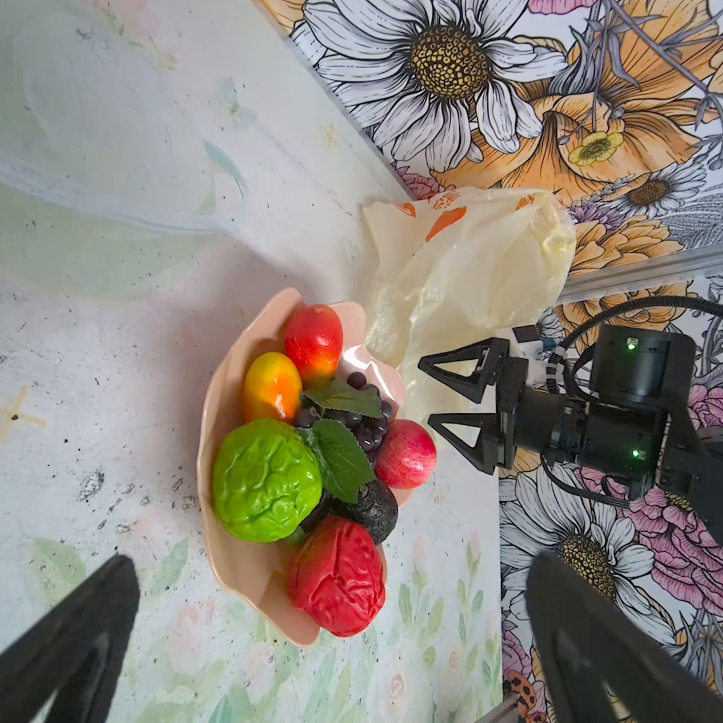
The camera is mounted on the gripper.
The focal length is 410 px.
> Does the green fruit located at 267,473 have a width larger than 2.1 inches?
Yes
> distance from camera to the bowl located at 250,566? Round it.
0.28 meters
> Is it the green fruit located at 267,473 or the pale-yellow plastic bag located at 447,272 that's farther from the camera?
The pale-yellow plastic bag
